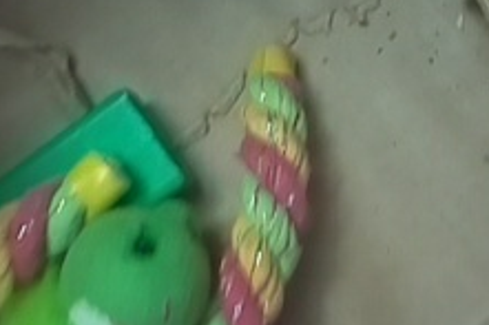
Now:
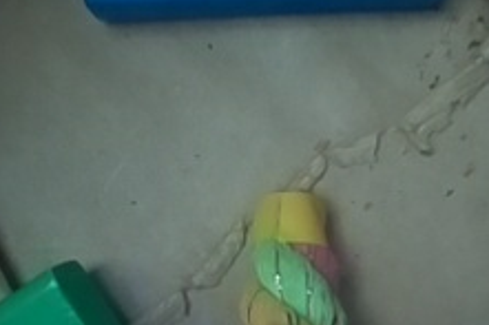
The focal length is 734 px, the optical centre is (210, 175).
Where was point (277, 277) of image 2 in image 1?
[262, 94]
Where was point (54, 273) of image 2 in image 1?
[124, 91]
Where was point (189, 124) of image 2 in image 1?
[206, 11]
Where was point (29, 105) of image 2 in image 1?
[101, 1]
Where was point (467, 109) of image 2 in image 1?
out of view
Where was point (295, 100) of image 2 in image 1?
out of view
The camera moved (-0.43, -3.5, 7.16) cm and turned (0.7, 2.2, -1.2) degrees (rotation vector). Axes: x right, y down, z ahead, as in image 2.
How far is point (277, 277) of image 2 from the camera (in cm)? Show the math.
In image 1: (262, 94)
Lens distortion: small
Without the rotation = (262, 94) rotated by (-0.7, -2.2, 1.2) degrees = (235, 104)
Disparity in y = 104 - 277 = -173 px
Pixels from centre = 104 - 175 = -71 px
Depth = (focal length * move down - pixels from centre * move ahead) / disparity = (734 * (-3.5) - (-71) * 7.16) / (-173) = (-2569 - (-508.36)) / (-173) = -2060.64 / (-173) = 11.9 cm
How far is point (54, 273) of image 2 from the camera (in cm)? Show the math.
In image 1: (124, 91)
Lens distortion: small
Without the rotation = (124, 91) rotated by (-0.7, -2.2, 1.2) degrees = (97, 98)
Disparity in y = 98 - 273 = -175 px
Pixels from centre = 98 - 175 = -77 px
Depth = (focal length * move down - pixels from centre * move ahead) / disparity = (734 * (-3.5) - (-77) * 7.16) / (-175) = (-2569 - (-551.32)) / (-175) = -2017.68 / (-175) = 11.5 cm
